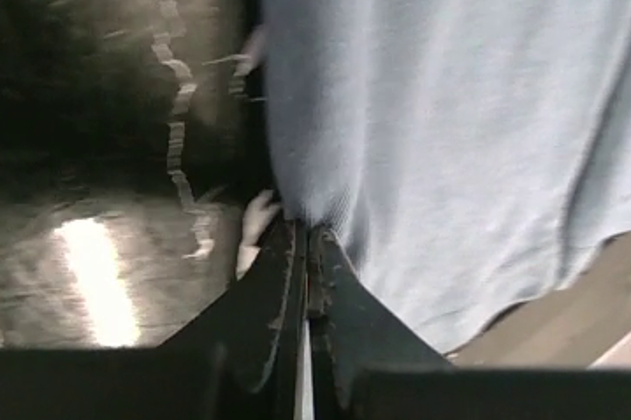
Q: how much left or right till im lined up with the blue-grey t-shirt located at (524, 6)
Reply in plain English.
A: The TCP must translate sideways to align with the blue-grey t-shirt located at (524, 6), by 5.2cm right.
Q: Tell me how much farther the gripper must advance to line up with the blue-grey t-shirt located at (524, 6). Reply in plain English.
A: For the fingertips to be even with the blue-grey t-shirt located at (524, 6), the arm must advance 5.5cm.
